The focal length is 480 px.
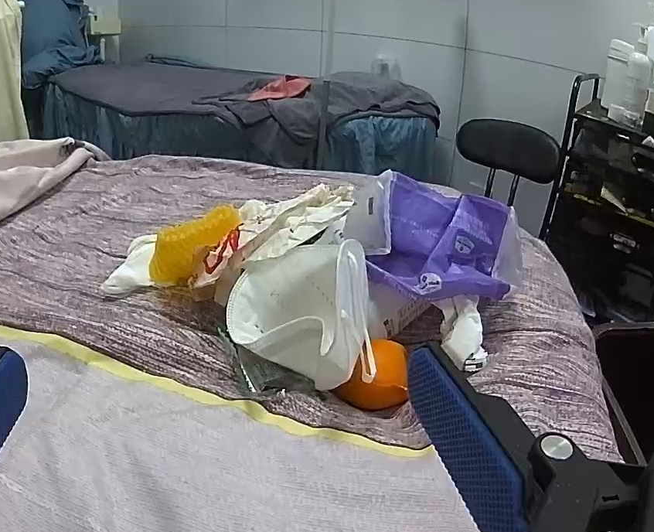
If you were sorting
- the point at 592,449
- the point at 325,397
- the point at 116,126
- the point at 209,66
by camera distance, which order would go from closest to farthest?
1. the point at 592,449
2. the point at 325,397
3. the point at 116,126
4. the point at 209,66

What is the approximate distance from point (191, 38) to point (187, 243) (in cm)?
219.3

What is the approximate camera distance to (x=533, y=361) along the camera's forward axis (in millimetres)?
333

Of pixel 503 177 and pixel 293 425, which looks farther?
pixel 503 177

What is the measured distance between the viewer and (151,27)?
2.342m

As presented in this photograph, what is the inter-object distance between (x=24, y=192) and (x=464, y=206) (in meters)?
0.559

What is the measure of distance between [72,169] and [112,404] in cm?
56.1

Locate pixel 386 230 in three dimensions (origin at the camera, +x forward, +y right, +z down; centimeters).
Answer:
(36.7, 4.6, -2.7)

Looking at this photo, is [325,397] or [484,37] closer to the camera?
[325,397]

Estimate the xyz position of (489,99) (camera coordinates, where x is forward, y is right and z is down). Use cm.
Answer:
(132.0, 51.2, -47.9)

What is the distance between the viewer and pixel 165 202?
56.9cm

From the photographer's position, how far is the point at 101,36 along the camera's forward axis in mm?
2415

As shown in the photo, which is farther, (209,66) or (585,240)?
(209,66)

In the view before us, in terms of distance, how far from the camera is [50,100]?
5.635 feet

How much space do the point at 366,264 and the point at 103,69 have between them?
1994mm

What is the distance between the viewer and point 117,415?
0.826 feet

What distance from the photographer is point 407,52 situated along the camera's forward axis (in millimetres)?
1445

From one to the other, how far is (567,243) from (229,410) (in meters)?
0.811

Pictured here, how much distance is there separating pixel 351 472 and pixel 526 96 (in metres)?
1.297

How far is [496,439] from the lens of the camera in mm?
83

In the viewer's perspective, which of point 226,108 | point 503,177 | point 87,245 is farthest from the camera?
point 503,177

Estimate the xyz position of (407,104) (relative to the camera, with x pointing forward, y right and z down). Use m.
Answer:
(1.211, 0.229, -0.420)

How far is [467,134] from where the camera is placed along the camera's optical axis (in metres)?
1.223
